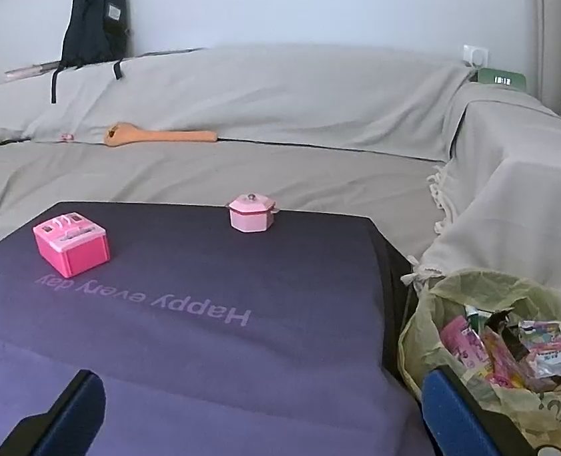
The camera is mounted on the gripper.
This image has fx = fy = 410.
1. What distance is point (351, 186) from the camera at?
The depth is 33 in.
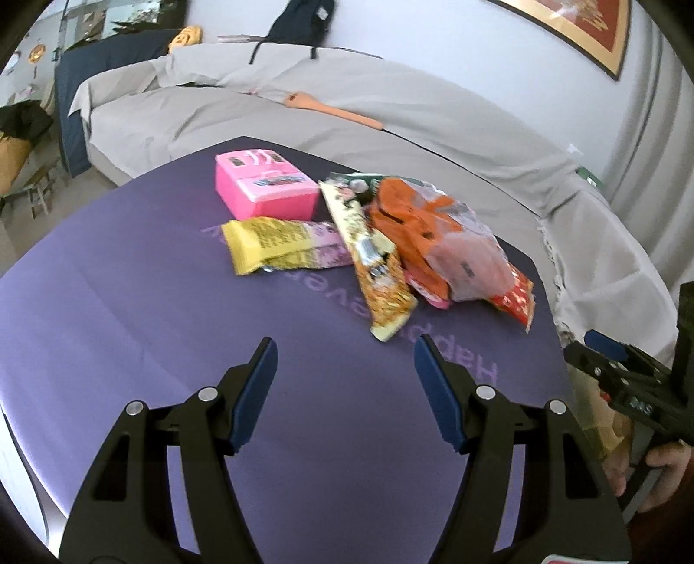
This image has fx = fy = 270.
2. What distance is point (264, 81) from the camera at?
The depth is 37 in.
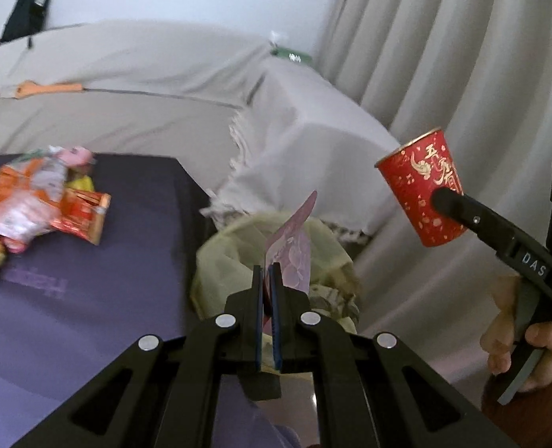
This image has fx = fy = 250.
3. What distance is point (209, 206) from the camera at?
The depth is 17 in.
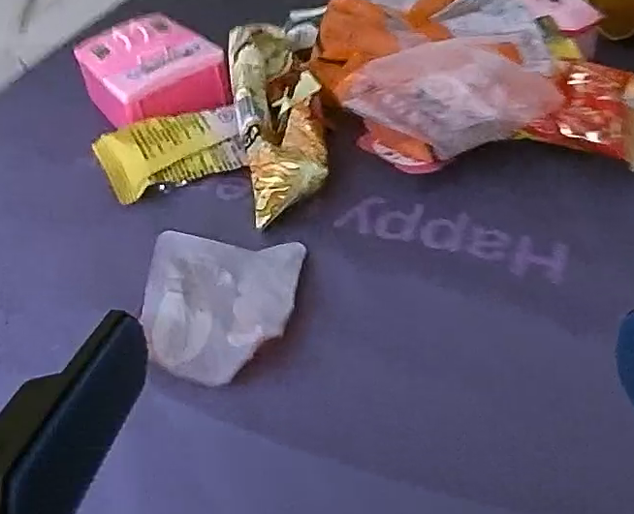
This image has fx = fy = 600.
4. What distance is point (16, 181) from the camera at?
The depth is 13 in.
